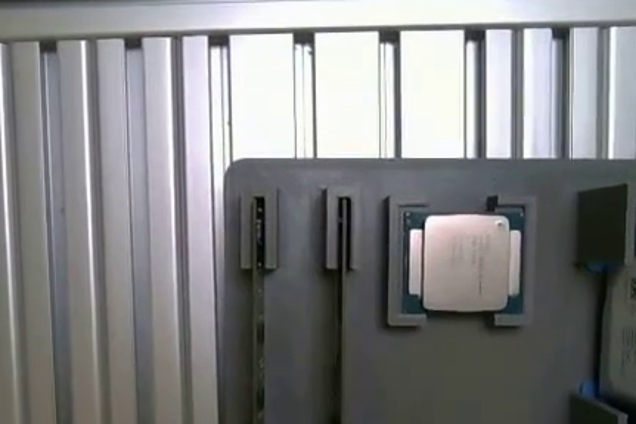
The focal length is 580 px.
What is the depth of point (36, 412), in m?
0.281
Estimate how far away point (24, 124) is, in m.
0.275
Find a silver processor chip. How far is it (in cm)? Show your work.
Location: (467, 245)
Edges: (467, 214), (467, 310)
Apparent size = 310 - 214 = 96 px
Physical size: about 4.2 cm
Depth = focal length * physical size / apparent size = 580 * 4.2 / 96 = 25.4 cm
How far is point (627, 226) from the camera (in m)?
0.226
